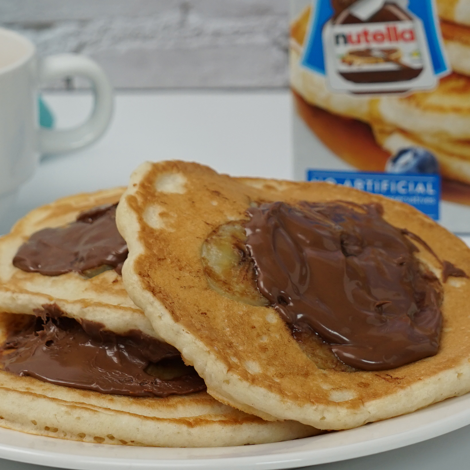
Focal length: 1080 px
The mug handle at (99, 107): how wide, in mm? 34 mm
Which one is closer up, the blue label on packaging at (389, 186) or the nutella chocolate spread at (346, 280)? The nutella chocolate spread
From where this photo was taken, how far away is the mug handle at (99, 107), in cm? 49.2 cm
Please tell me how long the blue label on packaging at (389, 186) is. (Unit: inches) 2.4 in
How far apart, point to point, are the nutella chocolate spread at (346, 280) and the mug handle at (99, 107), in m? 0.186 m
